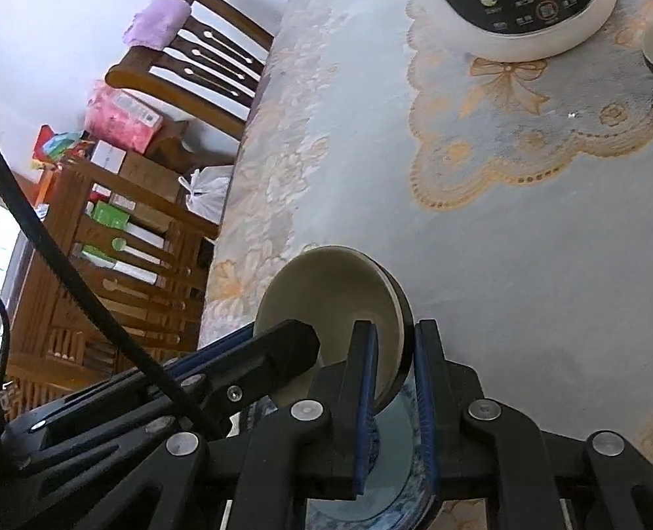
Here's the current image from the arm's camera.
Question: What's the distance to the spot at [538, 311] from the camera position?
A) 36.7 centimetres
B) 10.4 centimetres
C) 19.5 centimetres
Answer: C) 19.5 centimetres

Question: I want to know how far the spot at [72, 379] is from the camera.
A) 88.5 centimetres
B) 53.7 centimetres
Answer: B) 53.7 centimetres

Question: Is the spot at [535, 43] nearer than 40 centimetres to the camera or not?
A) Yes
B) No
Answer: A) Yes

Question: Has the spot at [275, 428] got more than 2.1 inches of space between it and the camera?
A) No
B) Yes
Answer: B) Yes

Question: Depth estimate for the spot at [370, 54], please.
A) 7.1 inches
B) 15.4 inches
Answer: B) 15.4 inches

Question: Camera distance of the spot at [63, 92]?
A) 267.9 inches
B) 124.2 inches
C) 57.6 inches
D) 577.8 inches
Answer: C) 57.6 inches

